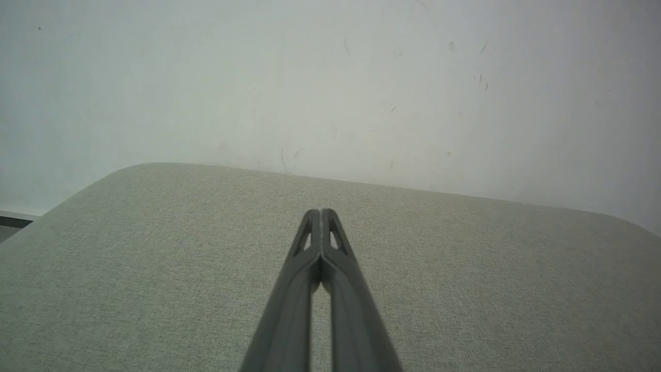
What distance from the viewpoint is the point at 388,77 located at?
515 millimetres

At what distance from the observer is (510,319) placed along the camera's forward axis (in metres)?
0.234

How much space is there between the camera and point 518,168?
0.598 m

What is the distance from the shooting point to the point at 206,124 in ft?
1.908

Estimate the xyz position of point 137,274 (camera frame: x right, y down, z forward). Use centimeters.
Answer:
(-18.7, 9.1, 24.1)

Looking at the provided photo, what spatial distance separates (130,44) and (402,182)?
0.668 m

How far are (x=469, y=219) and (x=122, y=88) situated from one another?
0.744m

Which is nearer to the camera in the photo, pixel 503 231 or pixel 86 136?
pixel 503 231

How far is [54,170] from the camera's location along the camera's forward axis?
26.10 inches

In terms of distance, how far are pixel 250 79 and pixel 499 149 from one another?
0.575 meters

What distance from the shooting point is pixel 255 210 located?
34.7cm

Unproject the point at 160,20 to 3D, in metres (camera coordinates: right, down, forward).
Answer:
(-0.334, -0.314, 0.483)

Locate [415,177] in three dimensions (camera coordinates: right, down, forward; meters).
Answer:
(0.211, -0.005, 0.624)

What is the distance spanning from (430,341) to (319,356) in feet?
0.311

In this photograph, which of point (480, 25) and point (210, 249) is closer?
point (210, 249)

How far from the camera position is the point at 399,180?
2.058 feet

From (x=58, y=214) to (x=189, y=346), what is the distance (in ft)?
0.990

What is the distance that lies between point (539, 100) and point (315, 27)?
48.6 cm

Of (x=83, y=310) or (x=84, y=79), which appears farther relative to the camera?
(x=84, y=79)

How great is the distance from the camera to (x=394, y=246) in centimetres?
30.5

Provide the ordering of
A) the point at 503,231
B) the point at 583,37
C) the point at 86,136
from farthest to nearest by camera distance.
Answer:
the point at 86,136 → the point at 583,37 → the point at 503,231

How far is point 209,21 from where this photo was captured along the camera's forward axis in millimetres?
481

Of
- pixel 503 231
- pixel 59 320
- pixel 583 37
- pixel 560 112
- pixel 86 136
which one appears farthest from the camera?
pixel 86 136
